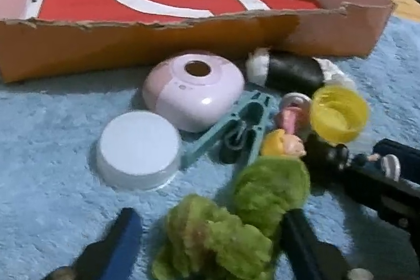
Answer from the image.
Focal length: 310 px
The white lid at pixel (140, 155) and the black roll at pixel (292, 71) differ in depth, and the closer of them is the white lid.
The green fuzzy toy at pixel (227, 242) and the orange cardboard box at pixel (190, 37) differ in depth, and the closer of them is the green fuzzy toy.
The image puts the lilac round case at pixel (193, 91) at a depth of 5.8 inches.
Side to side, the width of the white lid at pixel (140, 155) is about 1.5 inches.
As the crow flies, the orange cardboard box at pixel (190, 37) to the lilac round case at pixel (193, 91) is 1.3 inches.
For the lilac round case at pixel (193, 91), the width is 1.7 inches.
